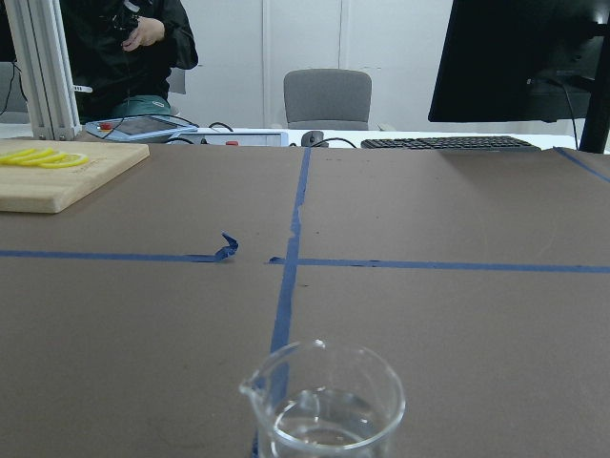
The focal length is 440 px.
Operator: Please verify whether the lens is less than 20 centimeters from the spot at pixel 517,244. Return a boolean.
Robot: False
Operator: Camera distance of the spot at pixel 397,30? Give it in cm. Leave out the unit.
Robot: 241.9
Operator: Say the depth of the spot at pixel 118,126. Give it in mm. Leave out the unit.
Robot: 1225
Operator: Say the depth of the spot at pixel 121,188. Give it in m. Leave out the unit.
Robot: 0.513
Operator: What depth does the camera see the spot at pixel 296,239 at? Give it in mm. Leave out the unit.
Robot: 394
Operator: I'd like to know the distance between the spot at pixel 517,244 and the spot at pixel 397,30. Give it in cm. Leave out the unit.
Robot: 232.6
